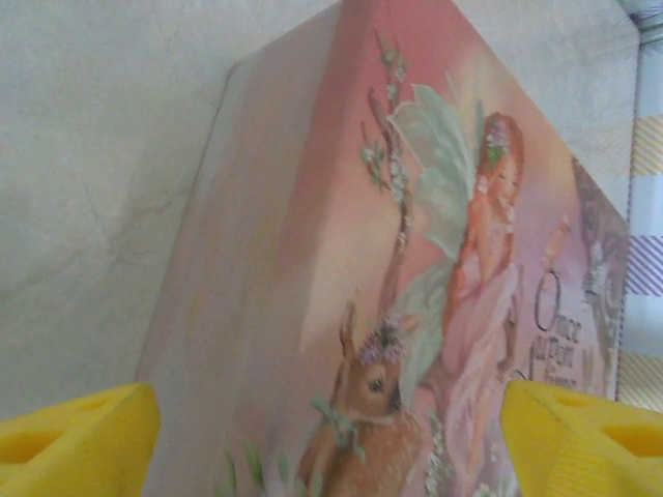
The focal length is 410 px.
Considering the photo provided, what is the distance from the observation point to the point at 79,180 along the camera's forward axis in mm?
133

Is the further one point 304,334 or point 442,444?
point 442,444

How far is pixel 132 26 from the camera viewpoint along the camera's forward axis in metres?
0.141

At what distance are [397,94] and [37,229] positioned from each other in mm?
116

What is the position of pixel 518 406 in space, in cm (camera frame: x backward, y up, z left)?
(-8.6, -3.3, -4.1)

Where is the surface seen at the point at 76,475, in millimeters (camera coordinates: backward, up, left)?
(-64, -36, 40)

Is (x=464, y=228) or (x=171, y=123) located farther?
(x=171, y=123)

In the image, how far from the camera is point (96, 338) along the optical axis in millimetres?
138

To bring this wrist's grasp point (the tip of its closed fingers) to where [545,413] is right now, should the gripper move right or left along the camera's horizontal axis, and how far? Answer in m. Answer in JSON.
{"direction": "right", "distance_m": 0.041}

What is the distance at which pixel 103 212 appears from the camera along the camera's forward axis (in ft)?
0.452

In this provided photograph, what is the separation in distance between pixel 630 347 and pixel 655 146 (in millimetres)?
300

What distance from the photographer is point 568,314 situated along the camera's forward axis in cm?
19.0

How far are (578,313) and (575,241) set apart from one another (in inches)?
1.41

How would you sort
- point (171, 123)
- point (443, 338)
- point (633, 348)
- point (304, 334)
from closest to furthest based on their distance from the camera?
1. point (304, 334)
2. point (443, 338)
3. point (171, 123)
4. point (633, 348)

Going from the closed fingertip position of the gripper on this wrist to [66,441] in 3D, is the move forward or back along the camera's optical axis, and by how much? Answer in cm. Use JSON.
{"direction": "back", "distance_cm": 2.8}

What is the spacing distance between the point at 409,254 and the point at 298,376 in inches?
1.76

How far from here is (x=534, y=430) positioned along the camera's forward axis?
0.080 meters

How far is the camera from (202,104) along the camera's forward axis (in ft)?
0.521

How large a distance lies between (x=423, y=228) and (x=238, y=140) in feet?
0.226

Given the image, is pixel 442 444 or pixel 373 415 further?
pixel 442 444

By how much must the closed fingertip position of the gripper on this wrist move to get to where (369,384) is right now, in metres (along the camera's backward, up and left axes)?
(-0.010, 0.001, -0.010)

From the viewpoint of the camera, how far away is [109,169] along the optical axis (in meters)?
0.139

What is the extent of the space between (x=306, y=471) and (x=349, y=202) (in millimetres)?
61

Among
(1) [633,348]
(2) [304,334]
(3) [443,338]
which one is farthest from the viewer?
(1) [633,348]

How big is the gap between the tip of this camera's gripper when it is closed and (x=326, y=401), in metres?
0.001

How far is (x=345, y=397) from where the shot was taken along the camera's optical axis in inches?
3.80

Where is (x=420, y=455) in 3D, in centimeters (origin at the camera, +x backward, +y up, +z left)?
(-12.0, -6.1, -2.8)
